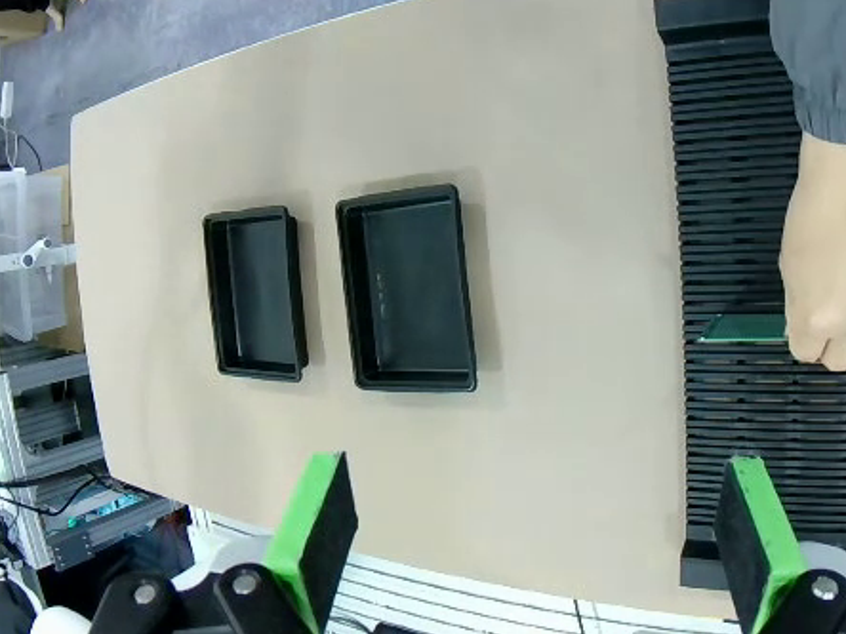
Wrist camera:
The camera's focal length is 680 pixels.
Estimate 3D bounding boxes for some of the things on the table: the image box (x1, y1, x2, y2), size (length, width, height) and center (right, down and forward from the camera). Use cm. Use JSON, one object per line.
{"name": "black plastic tray", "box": [337, 185, 476, 392], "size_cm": [19.0, 12.9, 2.2], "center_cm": [-1.6, -2.5, 66.1]}

